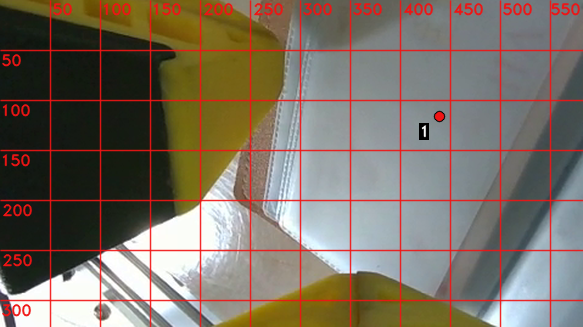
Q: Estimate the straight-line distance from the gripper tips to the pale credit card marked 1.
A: approx. 0.044 metres
